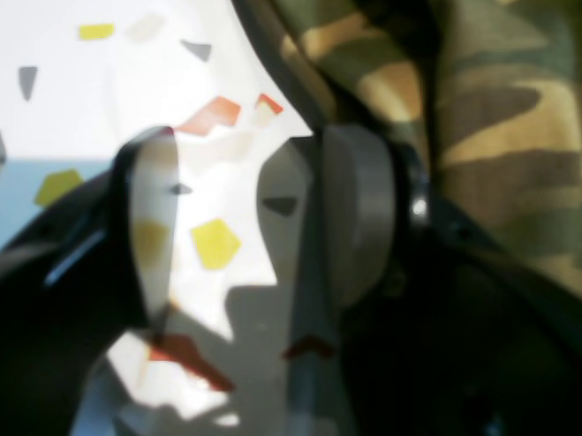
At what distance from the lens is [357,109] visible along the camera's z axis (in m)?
0.125

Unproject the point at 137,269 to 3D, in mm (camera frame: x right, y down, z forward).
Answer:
(-29, 9, 88)

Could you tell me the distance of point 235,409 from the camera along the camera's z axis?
0.119 meters

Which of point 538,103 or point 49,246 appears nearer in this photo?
point 49,246

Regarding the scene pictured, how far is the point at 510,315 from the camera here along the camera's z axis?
0.070 meters

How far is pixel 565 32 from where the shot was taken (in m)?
0.139

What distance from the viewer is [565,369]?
0.061m

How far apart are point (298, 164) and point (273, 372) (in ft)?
0.175

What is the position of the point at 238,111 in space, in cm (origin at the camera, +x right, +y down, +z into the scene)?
(-1.5, -2.9, 12.9)

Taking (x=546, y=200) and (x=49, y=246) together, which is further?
(x=546, y=200)

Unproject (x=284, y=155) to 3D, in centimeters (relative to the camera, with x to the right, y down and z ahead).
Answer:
(-0.2, -1.7, 12.9)

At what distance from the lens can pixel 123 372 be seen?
4.57 inches

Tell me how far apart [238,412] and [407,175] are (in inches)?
2.86

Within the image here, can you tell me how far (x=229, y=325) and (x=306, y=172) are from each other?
4.4cm

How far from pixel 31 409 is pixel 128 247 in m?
0.029

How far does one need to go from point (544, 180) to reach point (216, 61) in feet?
0.296

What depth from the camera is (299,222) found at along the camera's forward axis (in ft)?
0.415

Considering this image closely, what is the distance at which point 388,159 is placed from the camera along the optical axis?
8.8 centimetres

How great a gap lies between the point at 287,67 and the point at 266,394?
0.281ft

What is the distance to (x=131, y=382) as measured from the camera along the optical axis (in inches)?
4.58
